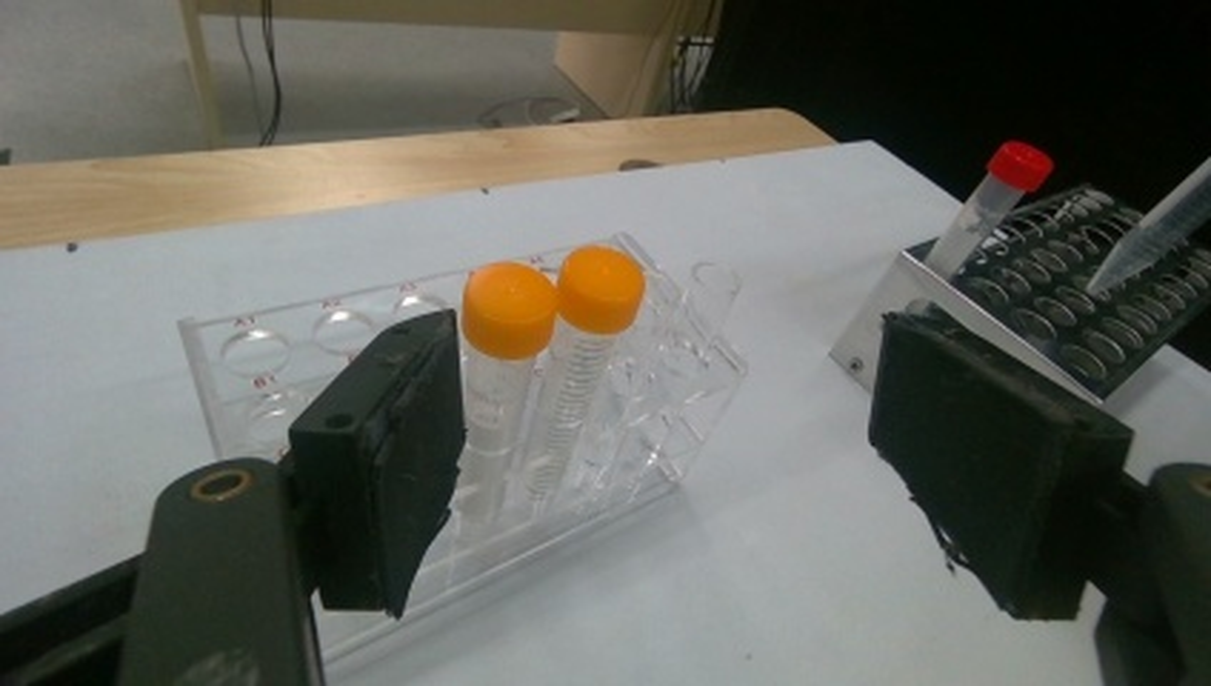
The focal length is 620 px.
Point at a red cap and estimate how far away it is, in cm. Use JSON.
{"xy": [1021, 164], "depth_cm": 24.6}
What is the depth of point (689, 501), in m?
0.255
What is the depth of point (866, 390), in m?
0.330
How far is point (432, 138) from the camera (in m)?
0.443
